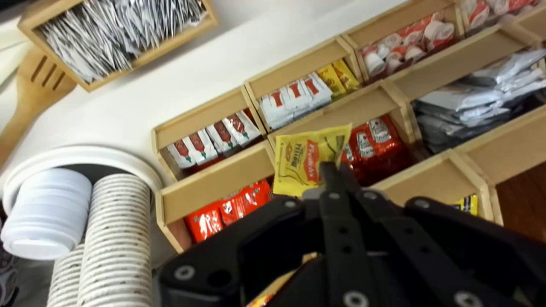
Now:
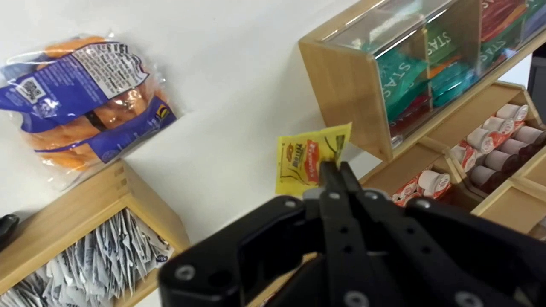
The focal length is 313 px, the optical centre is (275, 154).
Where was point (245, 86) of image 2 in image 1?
out of view
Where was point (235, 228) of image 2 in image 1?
on the gripper
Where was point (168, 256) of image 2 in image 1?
[201, 18]
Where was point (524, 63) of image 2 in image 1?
out of view
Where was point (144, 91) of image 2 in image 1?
out of view
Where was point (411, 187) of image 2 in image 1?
[418, 31]
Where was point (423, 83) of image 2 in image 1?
out of view
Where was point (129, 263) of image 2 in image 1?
[174, 10]
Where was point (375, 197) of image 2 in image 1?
on the gripper
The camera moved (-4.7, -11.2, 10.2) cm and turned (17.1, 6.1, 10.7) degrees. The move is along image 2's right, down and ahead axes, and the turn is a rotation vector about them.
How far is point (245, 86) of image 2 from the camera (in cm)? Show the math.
In image 1: out of view, so can't triangulate
Depth ≈ 29.3 cm
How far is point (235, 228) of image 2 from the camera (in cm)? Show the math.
In image 1: it moves with the camera, so can't triangulate
Depth ≈ 10.7 cm
